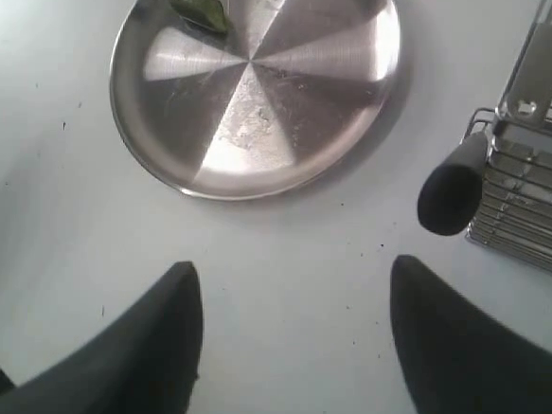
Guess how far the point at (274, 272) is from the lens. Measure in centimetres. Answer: About 35.8 centimetres
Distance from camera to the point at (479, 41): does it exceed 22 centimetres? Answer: Yep
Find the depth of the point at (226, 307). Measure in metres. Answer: About 0.361 metres
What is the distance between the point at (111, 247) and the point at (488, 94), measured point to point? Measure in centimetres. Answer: About 32.4 centimetres
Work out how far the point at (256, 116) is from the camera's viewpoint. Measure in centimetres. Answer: About 39.1 centimetres
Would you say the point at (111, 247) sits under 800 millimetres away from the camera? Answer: Yep
